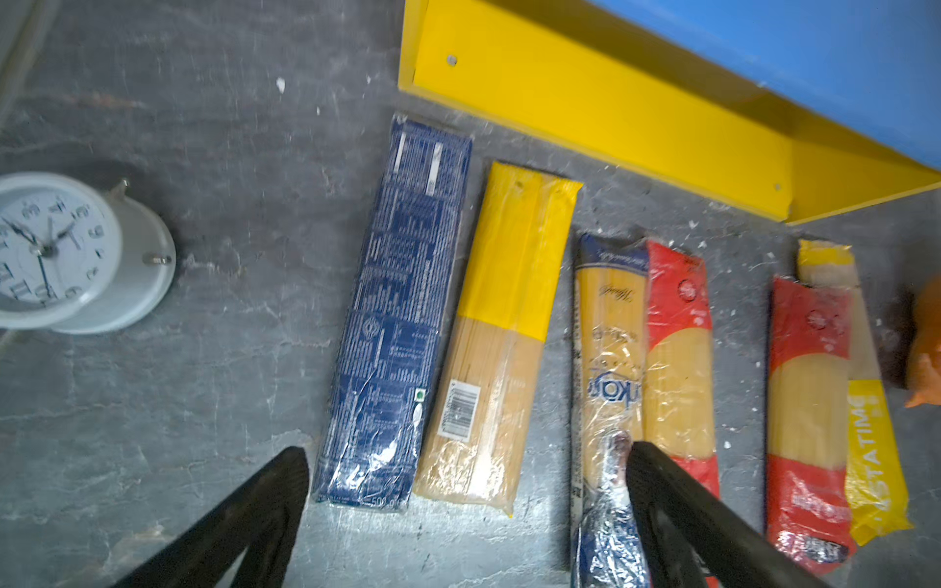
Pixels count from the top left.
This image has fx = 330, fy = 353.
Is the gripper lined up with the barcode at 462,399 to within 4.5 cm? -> No
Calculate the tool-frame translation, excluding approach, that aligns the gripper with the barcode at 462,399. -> 0.4 cm left, 10.1 cm down
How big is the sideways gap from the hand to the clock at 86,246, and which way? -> 21.5 cm left
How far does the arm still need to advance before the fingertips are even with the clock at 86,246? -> About 11.5 cm
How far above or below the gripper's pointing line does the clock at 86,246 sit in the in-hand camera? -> 1.9 cm up
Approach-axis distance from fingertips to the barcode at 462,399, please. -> About 12.4 cm
